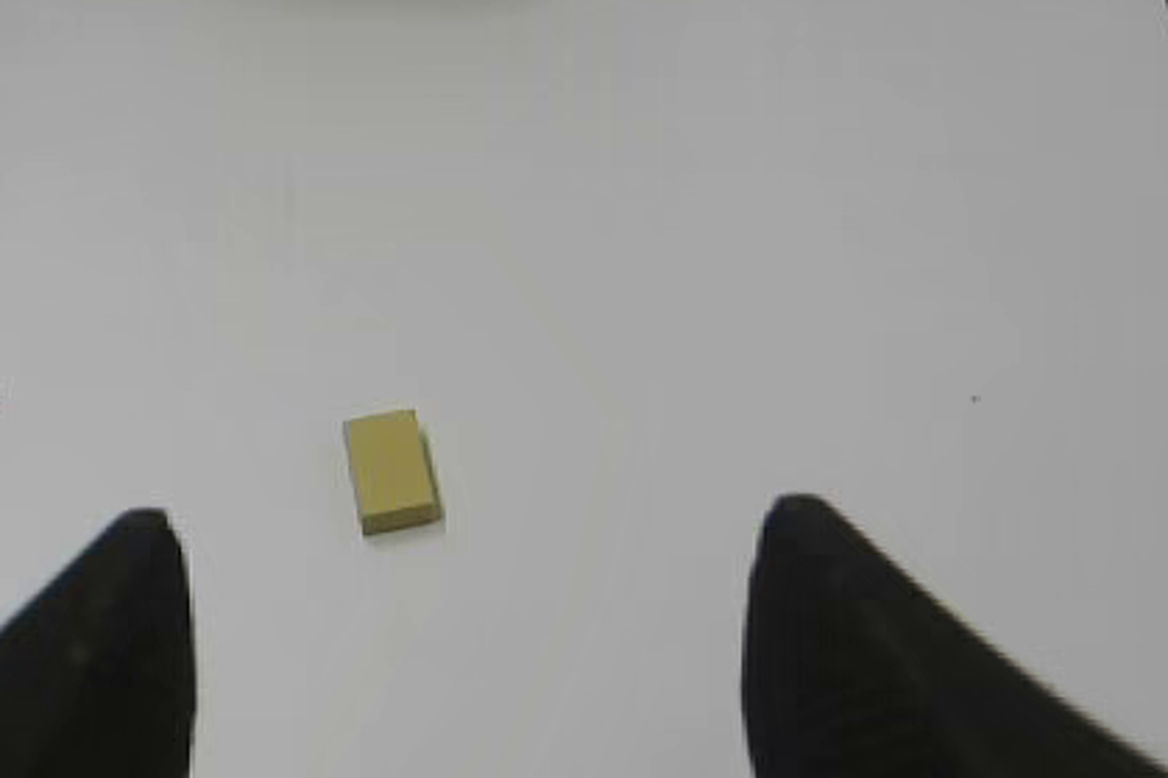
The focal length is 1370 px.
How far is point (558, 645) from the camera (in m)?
0.355
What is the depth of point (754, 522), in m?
0.379
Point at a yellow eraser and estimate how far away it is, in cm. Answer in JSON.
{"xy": [388, 458], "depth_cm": 37.6}
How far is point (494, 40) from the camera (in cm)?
49.8
